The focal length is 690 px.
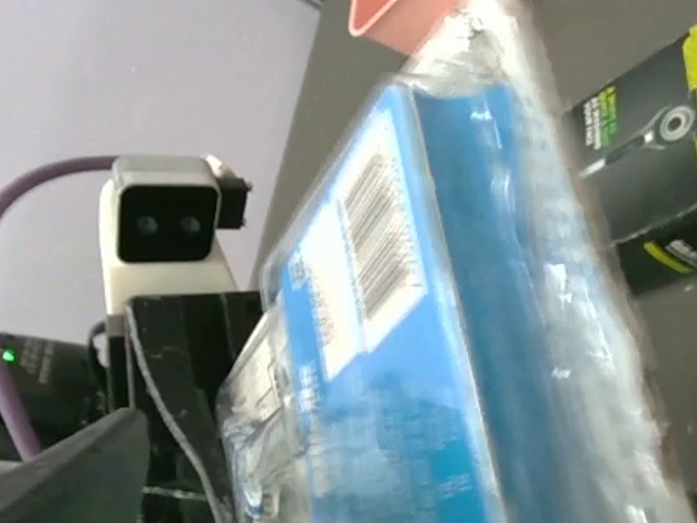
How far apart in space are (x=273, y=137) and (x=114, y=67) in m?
0.23

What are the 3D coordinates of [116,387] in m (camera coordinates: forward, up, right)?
(0.278, -0.052, -0.096)

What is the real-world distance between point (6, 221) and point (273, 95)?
0.40 meters

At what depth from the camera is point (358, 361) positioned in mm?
114

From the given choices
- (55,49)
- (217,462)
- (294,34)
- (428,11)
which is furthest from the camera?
(294,34)

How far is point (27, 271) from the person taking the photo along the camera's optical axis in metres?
0.81

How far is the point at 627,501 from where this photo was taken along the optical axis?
0.08 meters

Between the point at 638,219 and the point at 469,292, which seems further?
the point at 638,219

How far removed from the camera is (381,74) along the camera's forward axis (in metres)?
0.73

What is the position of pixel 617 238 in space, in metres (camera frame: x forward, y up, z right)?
(0.330, 0.010, 0.129)

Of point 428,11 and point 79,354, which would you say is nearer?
point 79,354

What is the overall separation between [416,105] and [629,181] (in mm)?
269

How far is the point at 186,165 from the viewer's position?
294mm

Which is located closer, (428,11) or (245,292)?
(245,292)

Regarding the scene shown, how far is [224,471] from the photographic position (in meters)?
0.22

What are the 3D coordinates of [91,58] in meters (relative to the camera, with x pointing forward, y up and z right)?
(0.876, 0.251, -0.320)

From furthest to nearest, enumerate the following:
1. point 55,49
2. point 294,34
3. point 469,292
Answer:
point 294,34, point 55,49, point 469,292

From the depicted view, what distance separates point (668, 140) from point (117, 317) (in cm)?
26.0

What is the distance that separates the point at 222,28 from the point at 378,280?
93.6 cm

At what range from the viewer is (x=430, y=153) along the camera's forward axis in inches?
3.77

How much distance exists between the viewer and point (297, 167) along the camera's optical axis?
2.814ft

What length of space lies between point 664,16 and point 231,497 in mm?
383

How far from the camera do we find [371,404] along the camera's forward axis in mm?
110
